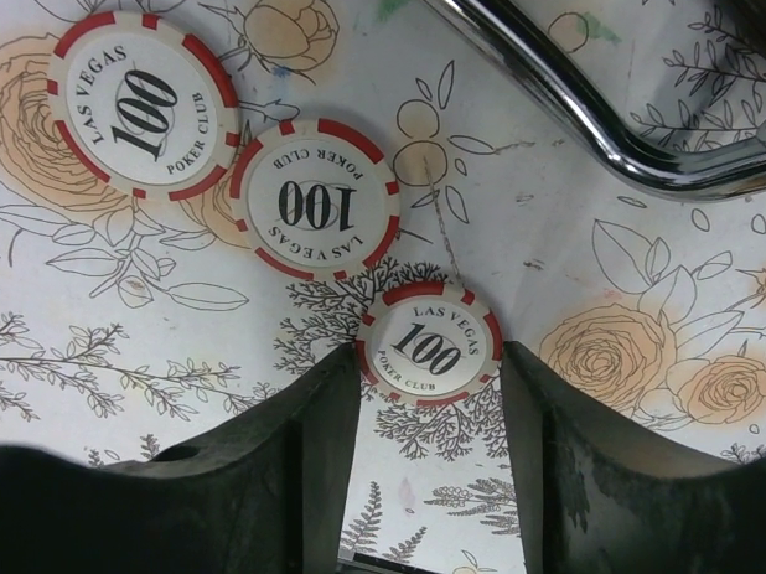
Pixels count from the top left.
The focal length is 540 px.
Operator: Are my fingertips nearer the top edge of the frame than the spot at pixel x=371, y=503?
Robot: Yes.
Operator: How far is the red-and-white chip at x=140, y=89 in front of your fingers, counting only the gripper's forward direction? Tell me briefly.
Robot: Estimated 2.4 centimetres.
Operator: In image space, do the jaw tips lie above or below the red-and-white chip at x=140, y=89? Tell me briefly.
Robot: The jaw tips appear below the red-and-white chip at x=140, y=89 in the camera image.
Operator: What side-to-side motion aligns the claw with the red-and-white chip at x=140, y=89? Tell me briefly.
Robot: About 6.2 centimetres left, I think.
